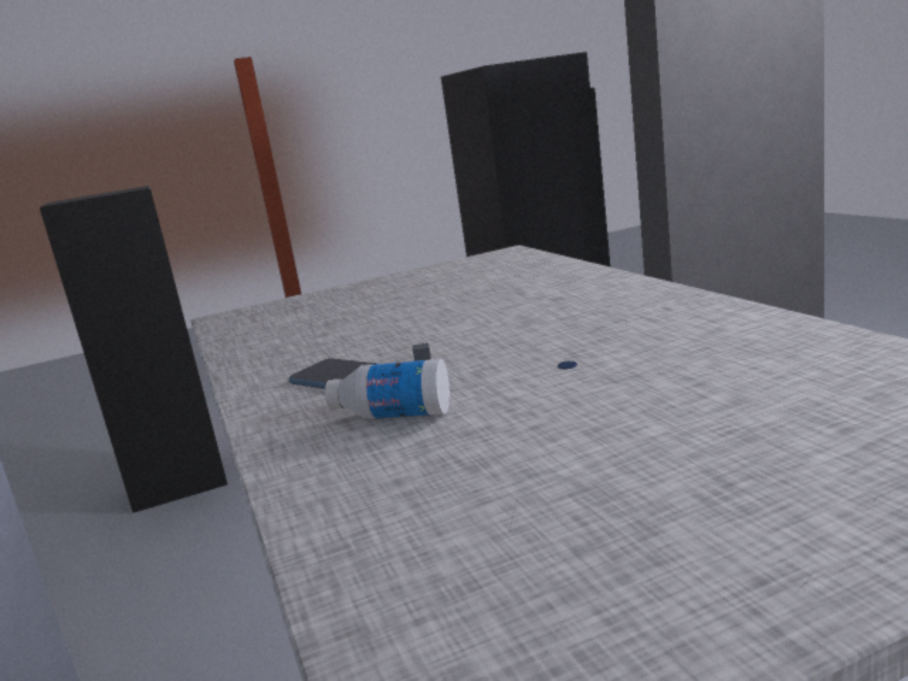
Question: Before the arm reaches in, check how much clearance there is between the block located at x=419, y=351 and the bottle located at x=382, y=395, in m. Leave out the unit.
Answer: 0.120

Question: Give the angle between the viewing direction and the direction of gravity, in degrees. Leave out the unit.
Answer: 73

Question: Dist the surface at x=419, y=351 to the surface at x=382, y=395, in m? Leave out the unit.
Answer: 0.177

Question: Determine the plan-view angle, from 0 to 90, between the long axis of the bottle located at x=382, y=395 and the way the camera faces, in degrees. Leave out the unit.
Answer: 77

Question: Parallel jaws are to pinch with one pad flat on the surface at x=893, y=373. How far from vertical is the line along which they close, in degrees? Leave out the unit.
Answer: 0

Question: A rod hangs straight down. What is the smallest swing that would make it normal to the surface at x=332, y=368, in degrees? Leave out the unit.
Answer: 0

